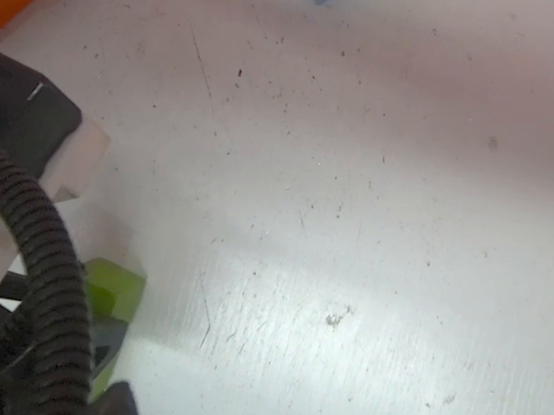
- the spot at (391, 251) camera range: 10.9 in.
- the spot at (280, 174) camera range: 11.2 in.
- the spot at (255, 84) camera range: 11.1 in.
